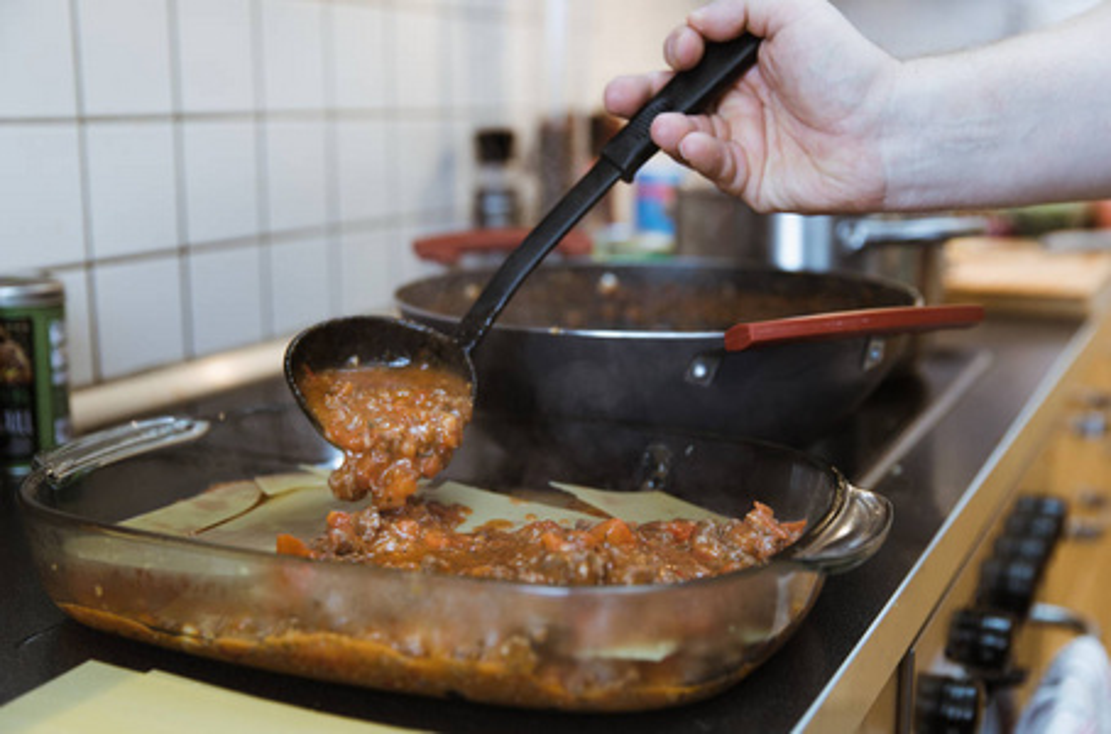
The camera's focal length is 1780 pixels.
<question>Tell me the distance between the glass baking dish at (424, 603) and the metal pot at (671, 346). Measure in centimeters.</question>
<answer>27.0 cm</answer>
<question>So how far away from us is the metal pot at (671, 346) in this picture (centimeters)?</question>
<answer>90.4 cm</answer>
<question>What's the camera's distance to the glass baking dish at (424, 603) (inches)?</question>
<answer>26.7 in</answer>
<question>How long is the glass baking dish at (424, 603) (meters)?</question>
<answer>0.328 m</answer>
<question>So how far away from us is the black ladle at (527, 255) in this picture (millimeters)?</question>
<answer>888 mm</answer>
